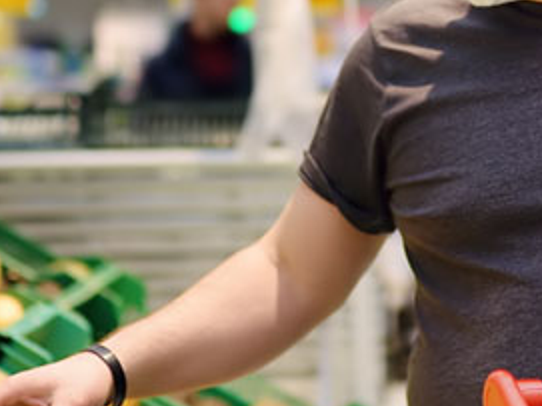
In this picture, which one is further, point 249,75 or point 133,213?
point 249,75

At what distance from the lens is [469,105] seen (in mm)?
1681

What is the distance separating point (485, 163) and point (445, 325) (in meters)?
0.21

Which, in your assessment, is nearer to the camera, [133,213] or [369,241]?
[369,241]

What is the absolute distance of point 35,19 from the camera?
34.4 m

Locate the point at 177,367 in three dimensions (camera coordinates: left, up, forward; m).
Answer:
(0.11, -0.20, 1.78)

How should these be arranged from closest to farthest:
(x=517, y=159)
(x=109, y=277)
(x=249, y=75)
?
(x=517, y=159) < (x=109, y=277) < (x=249, y=75)

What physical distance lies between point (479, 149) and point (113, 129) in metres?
4.72

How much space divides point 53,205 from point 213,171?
1.65 ft

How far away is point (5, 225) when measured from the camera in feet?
13.9

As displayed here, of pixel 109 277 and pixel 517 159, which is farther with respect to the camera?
pixel 109 277

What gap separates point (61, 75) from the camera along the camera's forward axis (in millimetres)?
27403

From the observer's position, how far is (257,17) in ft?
17.7

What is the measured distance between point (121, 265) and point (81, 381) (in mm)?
3019

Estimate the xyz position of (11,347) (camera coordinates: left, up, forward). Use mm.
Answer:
(443, -247, 2601)

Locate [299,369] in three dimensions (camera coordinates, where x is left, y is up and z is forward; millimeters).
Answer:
(-95, -551, 4870)

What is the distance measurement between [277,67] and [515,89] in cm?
357

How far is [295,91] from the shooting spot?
203 inches

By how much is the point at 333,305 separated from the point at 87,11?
108 feet

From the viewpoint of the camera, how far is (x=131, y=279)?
3.99 metres

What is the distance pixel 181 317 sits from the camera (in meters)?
1.80

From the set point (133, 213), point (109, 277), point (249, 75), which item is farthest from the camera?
point (249, 75)

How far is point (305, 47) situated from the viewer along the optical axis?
5.27 metres
